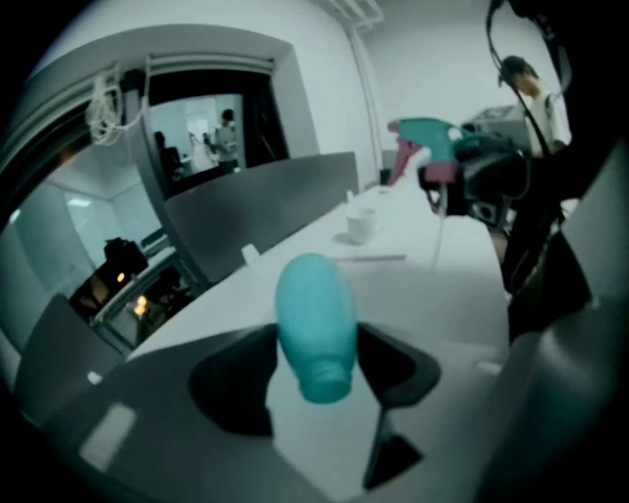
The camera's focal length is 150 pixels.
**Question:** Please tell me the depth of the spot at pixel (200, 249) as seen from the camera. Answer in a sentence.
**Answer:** The spot at pixel (200, 249) appears at a camera distance of 30.0 centimeters.

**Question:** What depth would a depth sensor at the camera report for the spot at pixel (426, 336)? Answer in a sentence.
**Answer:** Seen from the camera, the spot at pixel (426, 336) lies at a depth of 15.8 centimeters.

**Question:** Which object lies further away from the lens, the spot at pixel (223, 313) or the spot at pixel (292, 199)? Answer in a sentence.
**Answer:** Between the spot at pixel (223, 313) and the spot at pixel (292, 199), the object deeper in the scene is the spot at pixel (292, 199).

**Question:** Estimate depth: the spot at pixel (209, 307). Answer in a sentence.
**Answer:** In this image, the depth of the spot at pixel (209, 307) is roughly 29.4 centimeters.

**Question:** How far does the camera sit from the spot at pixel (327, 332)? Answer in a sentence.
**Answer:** From the viewpoint of this photo, the spot at pixel (327, 332) is 7.3 centimeters away.

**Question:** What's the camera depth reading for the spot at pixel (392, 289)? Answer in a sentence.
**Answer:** The spot at pixel (392, 289) lies at roughly 23.9 centimeters from the camera.

